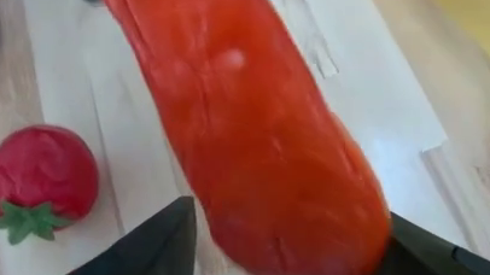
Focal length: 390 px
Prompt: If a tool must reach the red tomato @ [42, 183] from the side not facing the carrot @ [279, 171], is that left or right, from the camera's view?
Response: left

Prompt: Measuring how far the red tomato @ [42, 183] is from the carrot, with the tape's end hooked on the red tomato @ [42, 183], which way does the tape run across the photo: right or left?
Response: right

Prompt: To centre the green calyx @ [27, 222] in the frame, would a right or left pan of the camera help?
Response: left

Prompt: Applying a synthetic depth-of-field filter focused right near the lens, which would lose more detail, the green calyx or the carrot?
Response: the green calyx

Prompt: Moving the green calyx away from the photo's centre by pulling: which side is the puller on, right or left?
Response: left

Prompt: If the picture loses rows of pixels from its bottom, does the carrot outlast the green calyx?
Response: yes

